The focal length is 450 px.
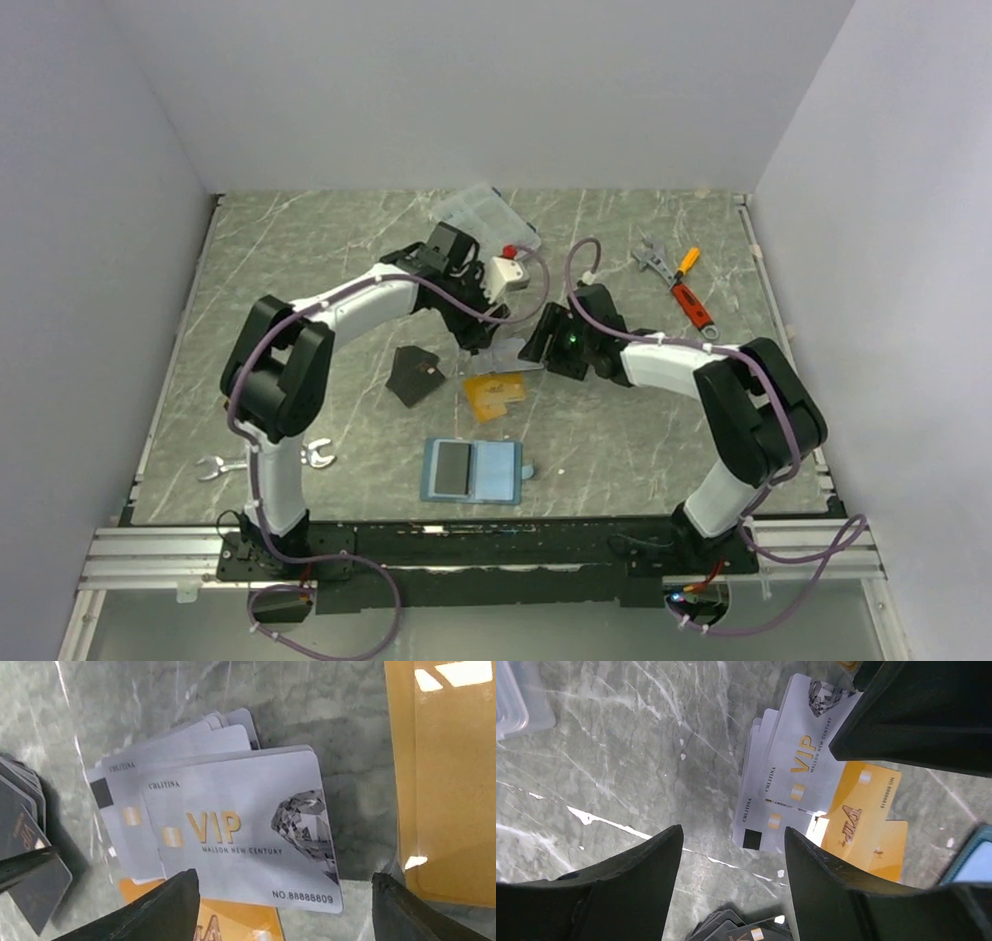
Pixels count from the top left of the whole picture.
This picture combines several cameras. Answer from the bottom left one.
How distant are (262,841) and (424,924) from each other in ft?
0.243

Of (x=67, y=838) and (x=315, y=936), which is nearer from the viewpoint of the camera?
(x=315, y=936)

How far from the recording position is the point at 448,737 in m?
0.106

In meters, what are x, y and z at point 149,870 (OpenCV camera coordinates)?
(-0.044, 0.032, 0.208)

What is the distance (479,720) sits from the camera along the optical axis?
100mm

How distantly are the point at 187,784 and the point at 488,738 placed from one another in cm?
10.7

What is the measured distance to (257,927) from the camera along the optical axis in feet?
0.623

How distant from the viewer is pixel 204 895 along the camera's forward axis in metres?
0.185

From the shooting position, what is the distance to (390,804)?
0.452 feet

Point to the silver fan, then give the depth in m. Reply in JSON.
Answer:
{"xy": [235, 833], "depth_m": 0.164}

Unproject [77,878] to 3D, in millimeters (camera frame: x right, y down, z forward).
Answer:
(-100, 46, 279)

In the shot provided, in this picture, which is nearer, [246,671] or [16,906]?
[246,671]

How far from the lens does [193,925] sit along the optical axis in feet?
0.469

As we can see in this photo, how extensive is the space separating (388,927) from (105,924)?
2.69 inches

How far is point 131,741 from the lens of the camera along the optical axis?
21.1cm

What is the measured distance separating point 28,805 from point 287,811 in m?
0.183

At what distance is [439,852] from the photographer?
4.51 inches

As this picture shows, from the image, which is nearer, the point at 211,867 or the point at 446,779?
the point at 446,779
